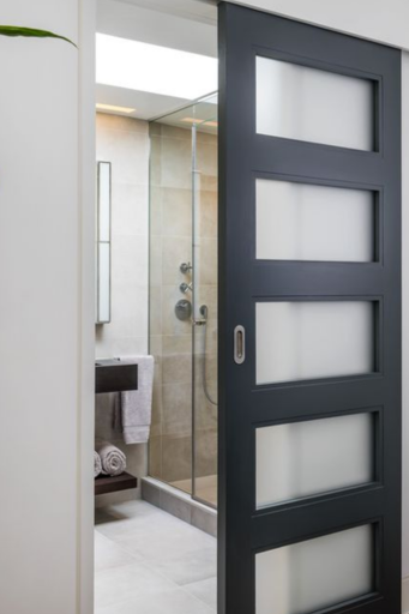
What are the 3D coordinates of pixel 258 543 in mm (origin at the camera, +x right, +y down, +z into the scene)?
(187, 819, 2341)

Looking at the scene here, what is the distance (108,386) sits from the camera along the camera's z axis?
387cm

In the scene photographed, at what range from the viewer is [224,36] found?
7.38 ft

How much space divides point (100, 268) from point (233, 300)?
1989 mm

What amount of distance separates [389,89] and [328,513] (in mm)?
1683

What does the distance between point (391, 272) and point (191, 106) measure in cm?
178

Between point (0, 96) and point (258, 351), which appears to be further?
point (258, 351)

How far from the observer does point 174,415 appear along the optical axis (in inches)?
167

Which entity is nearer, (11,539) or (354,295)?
(11,539)

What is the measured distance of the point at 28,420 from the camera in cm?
192

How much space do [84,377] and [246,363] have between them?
0.59m

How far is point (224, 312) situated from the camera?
2272 mm

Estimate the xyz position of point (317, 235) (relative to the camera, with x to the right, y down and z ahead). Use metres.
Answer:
(0.43, -0.27, 2.57)

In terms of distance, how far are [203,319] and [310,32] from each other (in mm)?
1910

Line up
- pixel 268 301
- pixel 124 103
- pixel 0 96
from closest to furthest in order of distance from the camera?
1. pixel 0 96
2. pixel 268 301
3. pixel 124 103

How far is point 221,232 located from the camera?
2.28 meters

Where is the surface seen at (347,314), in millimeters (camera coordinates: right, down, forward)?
(559, 31, 2659)

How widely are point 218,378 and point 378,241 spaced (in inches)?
36.4

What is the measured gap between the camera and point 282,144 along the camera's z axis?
7.91 feet

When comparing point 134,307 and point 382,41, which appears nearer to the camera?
point 382,41

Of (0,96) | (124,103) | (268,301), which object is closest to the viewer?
(0,96)

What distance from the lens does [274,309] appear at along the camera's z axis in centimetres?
243

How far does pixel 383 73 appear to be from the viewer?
271 cm
